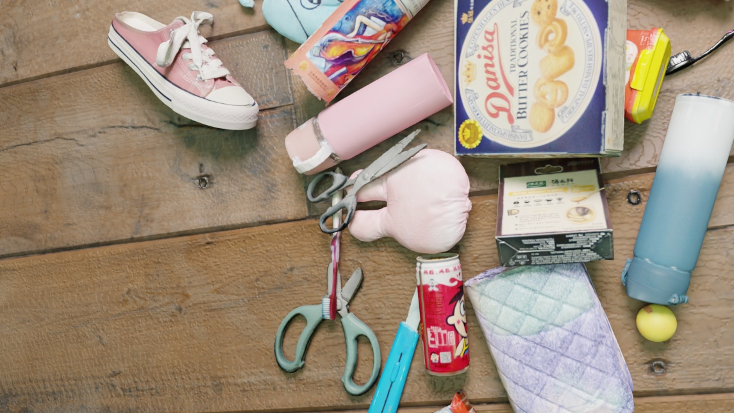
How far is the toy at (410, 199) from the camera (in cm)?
68.8
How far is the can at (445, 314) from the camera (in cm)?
68.0
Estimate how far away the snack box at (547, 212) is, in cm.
62.9
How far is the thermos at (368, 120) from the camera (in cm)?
68.0
